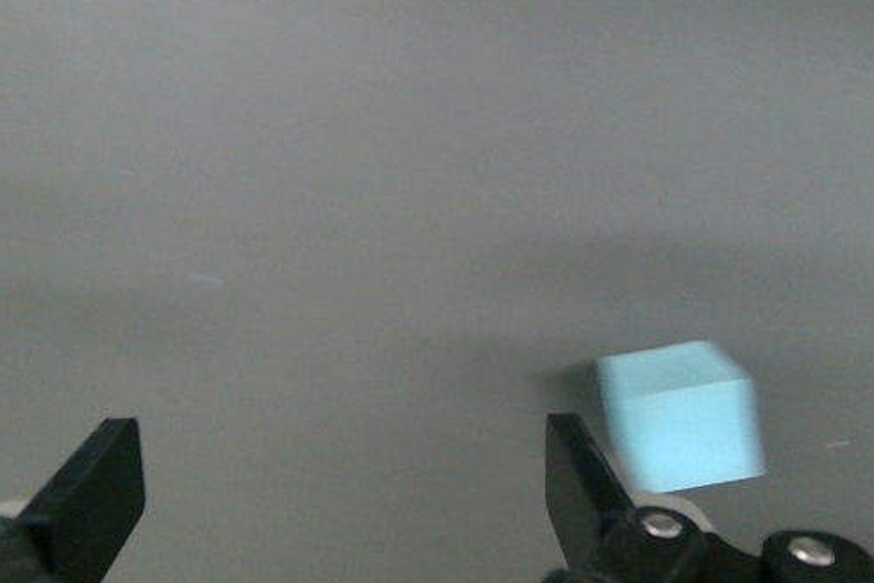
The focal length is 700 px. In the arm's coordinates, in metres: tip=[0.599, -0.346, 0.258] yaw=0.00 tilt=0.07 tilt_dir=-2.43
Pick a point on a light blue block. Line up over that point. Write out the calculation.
Light blue block: at (680, 405)
Spot straight below the gripper: (397, 242)
Gap right in the picture ≈ 0.159 m
Gap up in the picture ≈ -0.086 m
Picture right, in the arm's axes = (cos(yaw), sin(yaw)) = (cos(0.00), sin(0.00)) = (1.000, 0.000)
Picture up, in the arm's axes = (-sin(yaw), cos(yaw)) = (0.000, 1.000)
Move = gap right * picture right + gap up * picture up = 0.159 * (1.000, 0.000) + (-0.086) * (0.000, 1.000) = (0.159, -0.086) m
New position = tip + move = (0.599, -0.346) + (0.159, -0.086) = (0.758, -0.432) m
Length of the move = sqrt(0.159^2 + (-0.086)^2) = 0.181 m
Lined up to begin with (within 0.02 m)? 0.181 >= 0.02, so no
